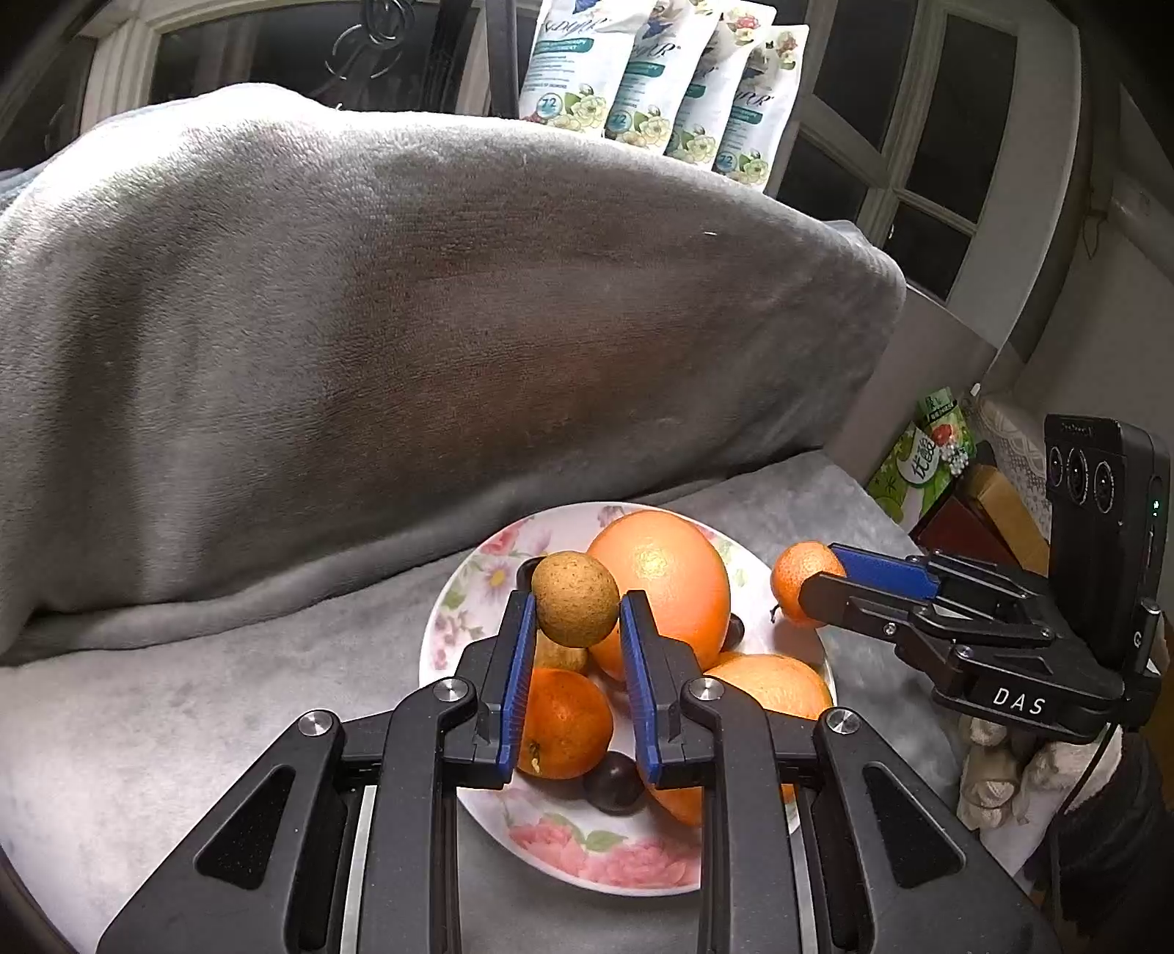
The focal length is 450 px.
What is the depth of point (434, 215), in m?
0.112
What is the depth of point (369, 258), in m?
0.107
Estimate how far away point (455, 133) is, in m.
0.103
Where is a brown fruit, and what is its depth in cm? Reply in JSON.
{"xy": [574, 599], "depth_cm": 11.6}
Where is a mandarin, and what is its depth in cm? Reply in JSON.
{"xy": [797, 577], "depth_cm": 16.4}
